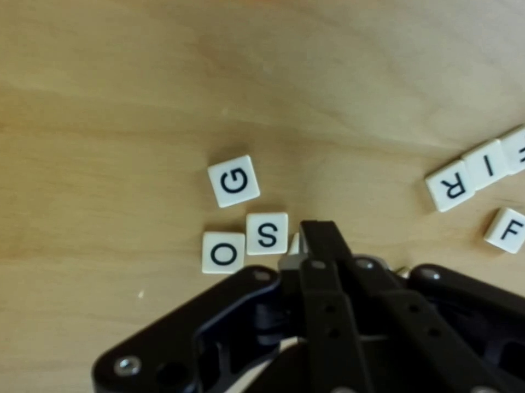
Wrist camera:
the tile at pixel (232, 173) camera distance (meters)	0.169
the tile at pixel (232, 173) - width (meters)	0.019
